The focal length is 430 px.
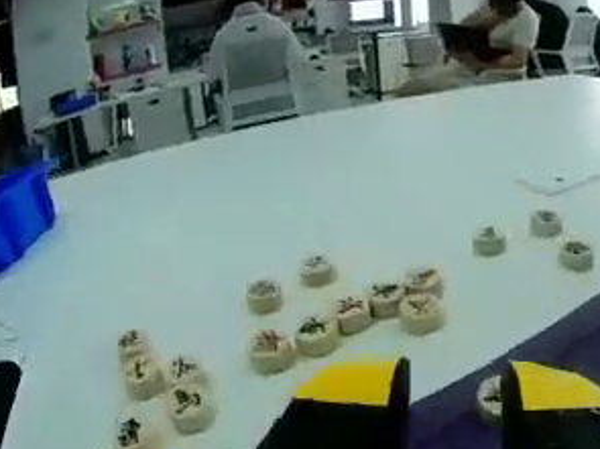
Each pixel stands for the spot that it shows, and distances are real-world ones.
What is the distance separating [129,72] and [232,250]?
11.347 feet

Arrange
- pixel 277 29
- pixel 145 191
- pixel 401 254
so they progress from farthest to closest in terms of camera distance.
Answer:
pixel 277 29, pixel 145 191, pixel 401 254

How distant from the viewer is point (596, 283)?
23.2 cm

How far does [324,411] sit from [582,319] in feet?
0.647

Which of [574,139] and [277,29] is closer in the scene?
[574,139]

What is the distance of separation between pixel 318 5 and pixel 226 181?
17.707 feet

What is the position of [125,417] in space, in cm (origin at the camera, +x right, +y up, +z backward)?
(-11.1, -11.2, -22.2)

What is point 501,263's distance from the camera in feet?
0.935

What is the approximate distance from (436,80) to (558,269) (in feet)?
7.627

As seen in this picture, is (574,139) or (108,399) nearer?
(108,399)

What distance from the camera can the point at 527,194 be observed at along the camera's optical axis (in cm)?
37.6

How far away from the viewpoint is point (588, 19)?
2708 mm

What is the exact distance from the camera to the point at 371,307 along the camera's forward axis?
0.884ft

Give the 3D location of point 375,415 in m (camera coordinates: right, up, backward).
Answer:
(0.013, -0.041, -0.086)

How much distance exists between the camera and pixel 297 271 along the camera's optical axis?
337mm

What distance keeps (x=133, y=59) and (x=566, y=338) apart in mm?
3740

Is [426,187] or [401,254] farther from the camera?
[426,187]

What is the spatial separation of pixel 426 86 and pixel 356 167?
6.912 ft

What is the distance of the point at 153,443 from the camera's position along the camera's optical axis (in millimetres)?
199

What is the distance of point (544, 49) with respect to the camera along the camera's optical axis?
286.2 centimetres

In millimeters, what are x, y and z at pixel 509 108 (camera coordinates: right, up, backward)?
(383, 215, -704)

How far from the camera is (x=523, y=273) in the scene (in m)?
0.267

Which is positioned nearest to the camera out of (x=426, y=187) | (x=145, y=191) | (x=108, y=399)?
(x=108, y=399)
